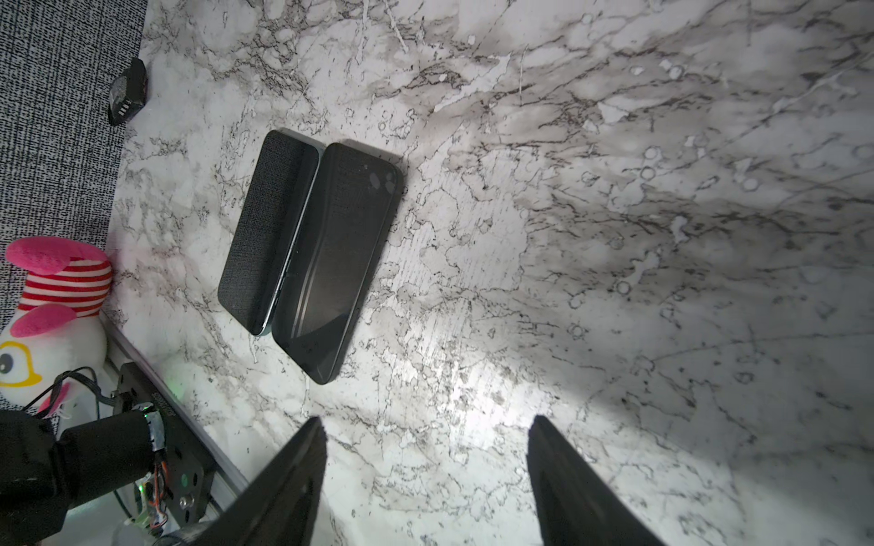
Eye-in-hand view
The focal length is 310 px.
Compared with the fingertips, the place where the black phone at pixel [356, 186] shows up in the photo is higher.
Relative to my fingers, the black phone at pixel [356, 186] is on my left.
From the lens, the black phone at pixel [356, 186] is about 198 millimeters away.
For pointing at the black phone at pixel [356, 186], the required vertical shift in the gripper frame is up.
